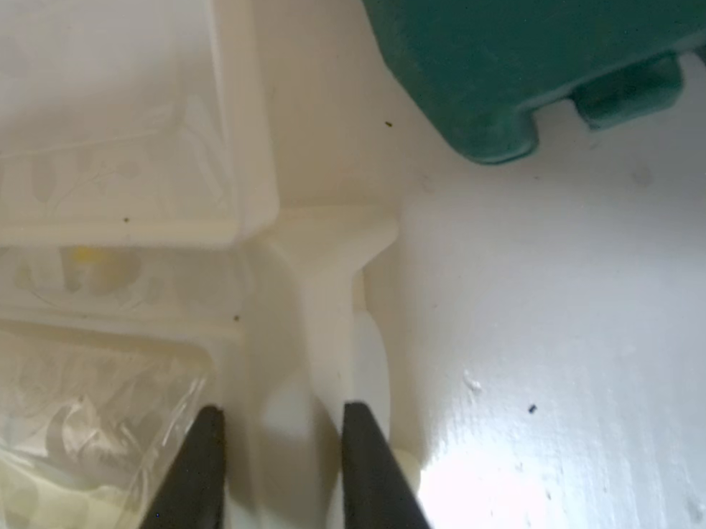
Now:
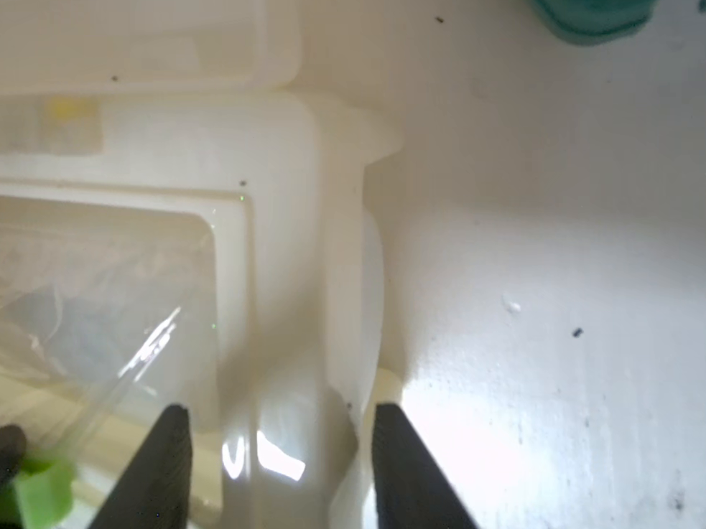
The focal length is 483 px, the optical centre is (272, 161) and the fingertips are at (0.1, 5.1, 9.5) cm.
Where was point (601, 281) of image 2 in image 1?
[548, 359]
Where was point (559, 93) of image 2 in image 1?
[495, 190]
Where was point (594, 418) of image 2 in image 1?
[555, 491]
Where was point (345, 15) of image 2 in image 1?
[312, 120]
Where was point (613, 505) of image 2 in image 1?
out of view
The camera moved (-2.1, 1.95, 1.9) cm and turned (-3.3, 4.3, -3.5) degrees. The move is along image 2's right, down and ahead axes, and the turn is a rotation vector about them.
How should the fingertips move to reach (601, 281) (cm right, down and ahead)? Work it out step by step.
Match in image 1: (548, 359)
Lens distortion: small
Corrected for the turn = (548, 359) rotated by (3.3, -4.3, 3.5) degrees = (486, 335)
Parallax in x = 486 - 601 = -115 px
Pixels from centre = 486 - 272 = 214 px
Depth = (focal length * move right - pixels from centre * move ahead) / parallax = (483 * (-2.1) - 214 * 1.9) / (-115) = (-1014.3 - 406.6) / (-115) = -1420.9 / (-115) = 12.4 cm
Right of the camera: about 8.5 cm
Down from the camera: about 2.8 cm
Offset = (right, down, depth) - fingertips = (8.5, 2.8, 12.4) - (0.1, 5.1, 9.5) = (8.4, -2.3, 2.9) cm
Between the fingers? no
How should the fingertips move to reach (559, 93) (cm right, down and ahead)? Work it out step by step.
Match in image 1: (495, 190)
Lens distortion: small
Corrected for the turn = (495, 190) rotated by (3.3, -4.3, 3.5) degrees = (451, 174)
Parallax in x = 451 - 559 = -108 px
Pixels from centre = 451 - 272 = 179 px
Depth = (focal length * move right - pixels from centre * move ahead) / parallax = (483 * (-2.1) - 179 * 1.9) / (-108) = (-1014.3 - 340.1) / (-108) = -1354.4 / (-108) = 12.5 cm
Right of the camera: about 7.4 cm
Down from the camera: about -1.6 cm
Offset = (right, down, depth) - fingertips = (7.4, -1.6, 12.5) - (0.1, 5.1, 9.5) = (7.3, -6.7, 3.0) cm
Between the fingers? no
